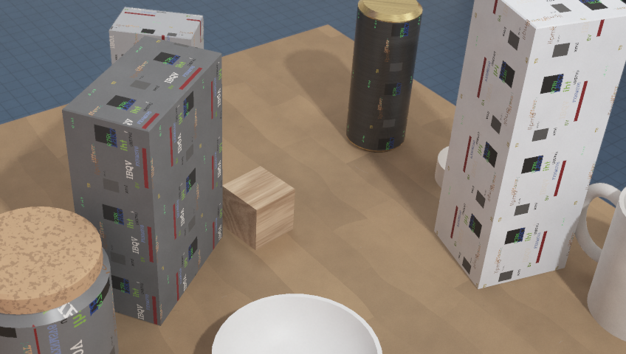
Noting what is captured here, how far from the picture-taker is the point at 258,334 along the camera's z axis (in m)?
0.604

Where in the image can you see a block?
(258, 207)

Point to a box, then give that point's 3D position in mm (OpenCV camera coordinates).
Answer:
(150,169), at (-97, -4, 544)

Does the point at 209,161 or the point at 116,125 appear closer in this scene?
the point at 116,125

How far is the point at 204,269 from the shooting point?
671 millimetres

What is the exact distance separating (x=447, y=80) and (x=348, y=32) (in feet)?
1.031

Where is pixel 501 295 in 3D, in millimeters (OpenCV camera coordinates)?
(138, 87, 666)

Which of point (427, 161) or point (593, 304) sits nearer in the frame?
point (593, 304)

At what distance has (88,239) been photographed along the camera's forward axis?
1.769 feet

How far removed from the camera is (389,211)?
2.423 ft

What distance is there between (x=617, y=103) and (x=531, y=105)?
1.620m

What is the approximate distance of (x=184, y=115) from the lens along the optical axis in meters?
0.572

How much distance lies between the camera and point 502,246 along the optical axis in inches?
25.62

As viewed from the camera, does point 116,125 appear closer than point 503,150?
Yes

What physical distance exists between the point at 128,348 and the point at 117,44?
0.278 m

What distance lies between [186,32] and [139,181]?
0.241 metres

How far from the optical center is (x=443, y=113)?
863mm

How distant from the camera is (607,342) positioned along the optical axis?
2.079 ft

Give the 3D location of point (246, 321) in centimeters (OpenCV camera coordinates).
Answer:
(-4.4, 9.5, 59.9)
